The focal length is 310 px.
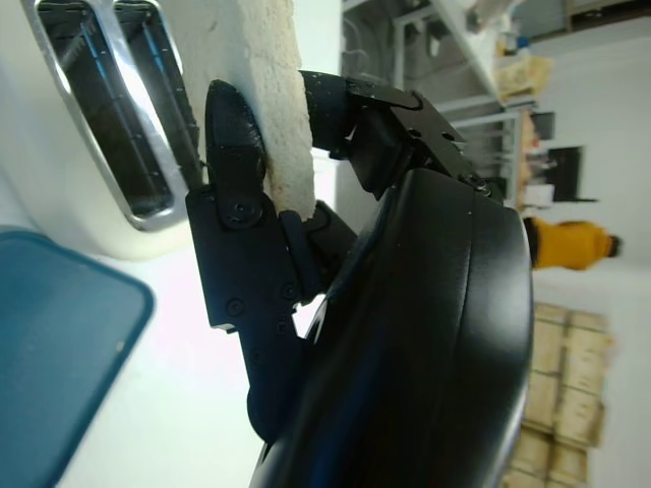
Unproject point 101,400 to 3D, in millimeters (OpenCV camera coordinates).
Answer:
(-243, 184, 345)

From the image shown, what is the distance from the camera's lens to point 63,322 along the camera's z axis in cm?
31.5

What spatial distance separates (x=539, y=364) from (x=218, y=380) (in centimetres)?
319.4

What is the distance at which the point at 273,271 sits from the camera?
0.244 ft

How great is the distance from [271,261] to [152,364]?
0.399 metres

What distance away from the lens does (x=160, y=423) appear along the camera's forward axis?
0.399 meters

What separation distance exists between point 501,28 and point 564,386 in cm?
274.8

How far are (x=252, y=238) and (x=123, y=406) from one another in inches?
16.19

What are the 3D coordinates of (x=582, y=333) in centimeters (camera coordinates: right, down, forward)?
(226.5, 80.5, 254.2)

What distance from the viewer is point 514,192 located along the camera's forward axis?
3.125 metres

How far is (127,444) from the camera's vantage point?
0.369 m

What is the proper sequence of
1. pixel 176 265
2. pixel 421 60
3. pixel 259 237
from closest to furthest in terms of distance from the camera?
pixel 259 237
pixel 176 265
pixel 421 60

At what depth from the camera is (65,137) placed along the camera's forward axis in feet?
0.738

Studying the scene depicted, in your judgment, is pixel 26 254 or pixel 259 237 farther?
pixel 26 254

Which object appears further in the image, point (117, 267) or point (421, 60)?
point (421, 60)

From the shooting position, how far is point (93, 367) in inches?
13.28

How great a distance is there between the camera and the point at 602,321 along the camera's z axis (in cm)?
256.7

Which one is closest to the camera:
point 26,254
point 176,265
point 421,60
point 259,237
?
point 259,237

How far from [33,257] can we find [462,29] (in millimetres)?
1561

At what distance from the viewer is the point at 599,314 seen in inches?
104.96

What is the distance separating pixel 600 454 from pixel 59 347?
11.826ft

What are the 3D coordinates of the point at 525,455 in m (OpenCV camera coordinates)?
(1.630, 1.679, 2.310)

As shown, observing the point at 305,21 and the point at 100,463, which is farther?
the point at 305,21
